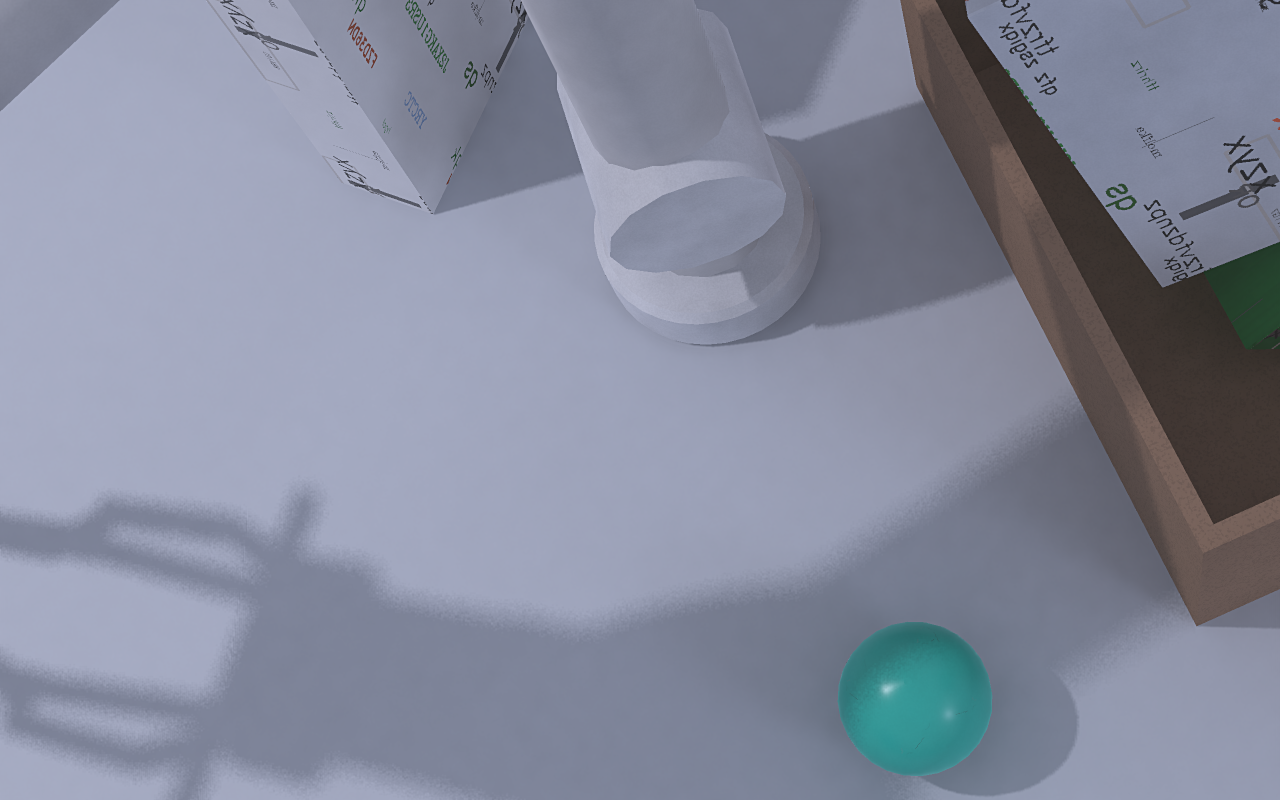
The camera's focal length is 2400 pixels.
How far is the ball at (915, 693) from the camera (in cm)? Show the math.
Real span ≈ 6.5 cm
Edge pixels: (915, 622), (915, 775)
Apparent span = 775 - 622 = 153 px
Distance from the camera = focal length * real span / apparent span = 2400 * 6.5 / 153 = 102.0 cm
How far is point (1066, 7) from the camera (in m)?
0.896
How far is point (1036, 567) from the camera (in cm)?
108.5
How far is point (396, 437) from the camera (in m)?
1.167
